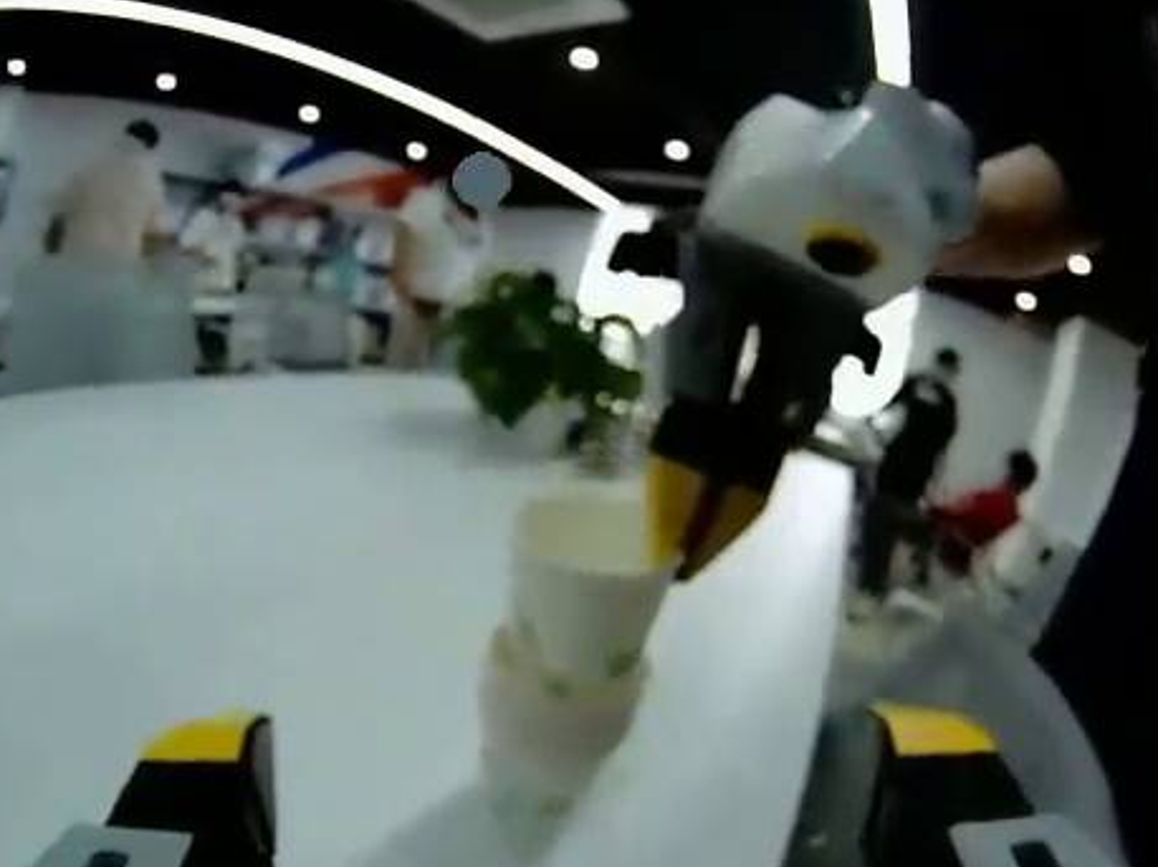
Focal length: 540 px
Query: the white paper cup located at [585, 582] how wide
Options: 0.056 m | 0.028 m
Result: 0.056 m
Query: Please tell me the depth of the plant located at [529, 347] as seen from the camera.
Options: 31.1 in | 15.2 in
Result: 31.1 in
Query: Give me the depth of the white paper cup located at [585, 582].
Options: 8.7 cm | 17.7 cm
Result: 17.7 cm
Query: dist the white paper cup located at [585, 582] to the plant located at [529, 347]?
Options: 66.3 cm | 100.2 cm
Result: 66.3 cm
